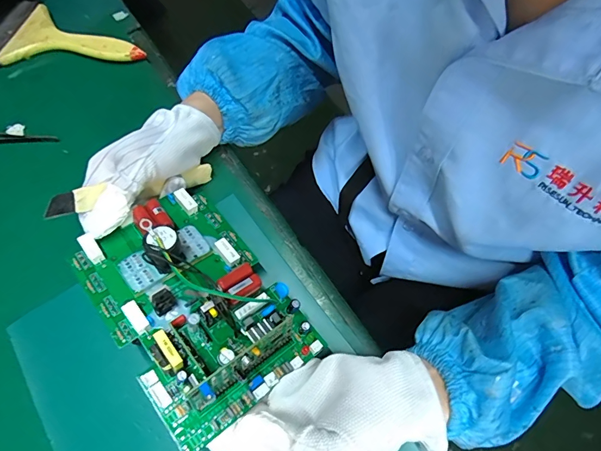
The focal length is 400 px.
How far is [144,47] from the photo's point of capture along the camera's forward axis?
470 millimetres

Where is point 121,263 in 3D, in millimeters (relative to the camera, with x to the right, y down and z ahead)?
(-133, 28, 293)

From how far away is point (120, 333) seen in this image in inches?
10.70

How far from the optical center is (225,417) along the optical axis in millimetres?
253

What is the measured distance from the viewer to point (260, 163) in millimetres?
532

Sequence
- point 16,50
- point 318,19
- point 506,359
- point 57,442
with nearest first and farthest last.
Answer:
point 506,359
point 57,442
point 318,19
point 16,50

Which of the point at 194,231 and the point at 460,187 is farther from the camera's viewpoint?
the point at 194,231

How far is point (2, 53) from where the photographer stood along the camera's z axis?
43.8 centimetres

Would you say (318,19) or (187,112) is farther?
(318,19)

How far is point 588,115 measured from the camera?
0.209m

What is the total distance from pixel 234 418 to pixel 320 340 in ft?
0.253

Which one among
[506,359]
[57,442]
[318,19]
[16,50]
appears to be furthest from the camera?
[16,50]

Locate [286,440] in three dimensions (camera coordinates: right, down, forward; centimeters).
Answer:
(-0.8, 12.8, 23.3)

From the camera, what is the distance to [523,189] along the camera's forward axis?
24.8 cm

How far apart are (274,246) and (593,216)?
0.748ft

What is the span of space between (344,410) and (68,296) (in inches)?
9.55

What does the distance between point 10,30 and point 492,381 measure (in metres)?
0.592

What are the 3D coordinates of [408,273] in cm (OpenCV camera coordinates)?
(11.5, 5.2, 41.9)

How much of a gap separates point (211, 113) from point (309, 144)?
0.226m

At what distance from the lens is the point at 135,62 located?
1.458ft

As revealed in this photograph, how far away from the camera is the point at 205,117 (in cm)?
34.8

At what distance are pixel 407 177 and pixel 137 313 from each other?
223 mm

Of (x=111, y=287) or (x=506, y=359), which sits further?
(x=111, y=287)
